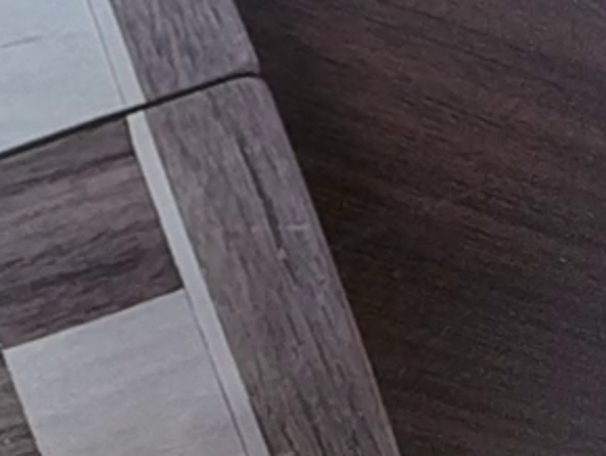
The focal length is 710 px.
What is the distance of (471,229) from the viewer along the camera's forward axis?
0.489 feet

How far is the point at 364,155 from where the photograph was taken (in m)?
0.14

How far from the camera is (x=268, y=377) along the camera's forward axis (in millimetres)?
112

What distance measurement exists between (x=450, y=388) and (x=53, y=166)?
91 millimetres

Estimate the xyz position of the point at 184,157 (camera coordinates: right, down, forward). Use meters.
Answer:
(-0.019, -0.011, 0.111)

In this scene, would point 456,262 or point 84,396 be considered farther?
point 456,262

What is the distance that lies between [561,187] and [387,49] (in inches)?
1.99

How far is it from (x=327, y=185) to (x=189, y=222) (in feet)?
0.13

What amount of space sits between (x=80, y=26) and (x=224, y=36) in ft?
0.08

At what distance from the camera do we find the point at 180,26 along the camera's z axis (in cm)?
11.2

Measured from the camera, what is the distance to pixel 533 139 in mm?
155

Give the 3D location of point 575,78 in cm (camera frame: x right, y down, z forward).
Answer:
(6.6, -3.4, 15.9)

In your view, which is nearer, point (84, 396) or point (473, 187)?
point (84, 396)

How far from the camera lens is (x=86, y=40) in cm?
10.9

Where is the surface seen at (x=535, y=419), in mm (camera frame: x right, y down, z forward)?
(52, 43, 150)

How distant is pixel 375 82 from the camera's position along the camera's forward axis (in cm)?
14.7

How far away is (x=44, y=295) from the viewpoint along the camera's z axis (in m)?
0.10

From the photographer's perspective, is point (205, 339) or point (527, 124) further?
point (527, 124)

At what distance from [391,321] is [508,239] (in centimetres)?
3.2

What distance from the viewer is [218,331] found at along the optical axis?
0.362 feet
